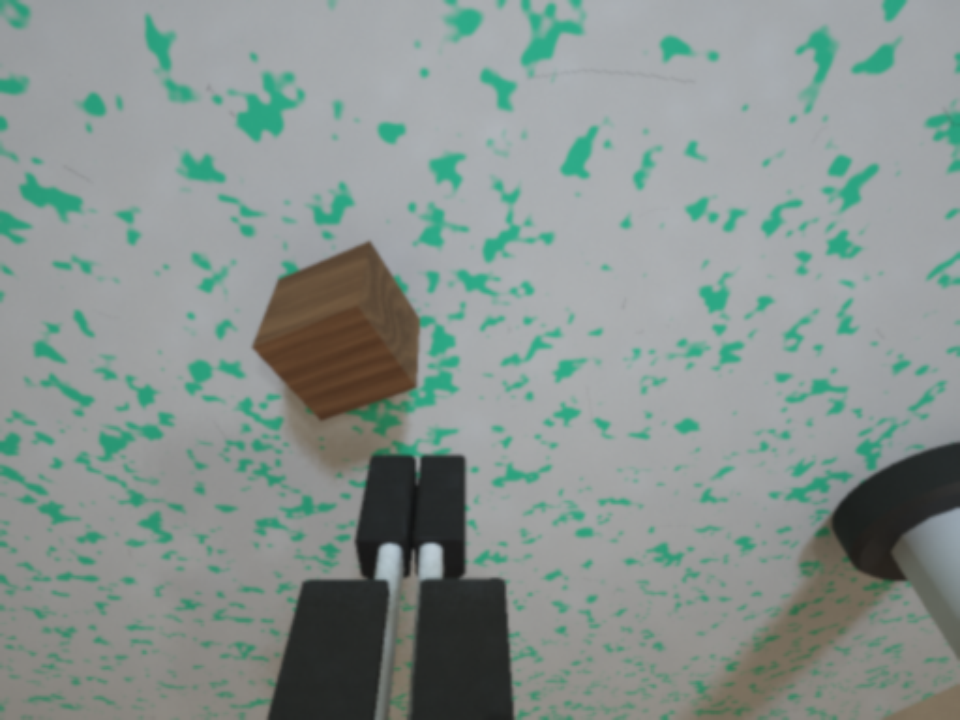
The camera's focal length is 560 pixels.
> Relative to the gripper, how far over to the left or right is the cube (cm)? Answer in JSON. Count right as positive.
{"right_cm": -2.1}
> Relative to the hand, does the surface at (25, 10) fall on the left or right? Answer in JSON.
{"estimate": "left"}
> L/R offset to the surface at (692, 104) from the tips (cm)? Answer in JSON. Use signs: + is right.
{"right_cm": 6.8}
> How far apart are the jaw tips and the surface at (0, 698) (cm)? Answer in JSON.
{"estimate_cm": 44.8}
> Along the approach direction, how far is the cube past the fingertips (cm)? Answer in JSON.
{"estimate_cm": 3.5}
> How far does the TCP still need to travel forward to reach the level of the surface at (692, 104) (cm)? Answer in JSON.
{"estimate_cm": 6.4}
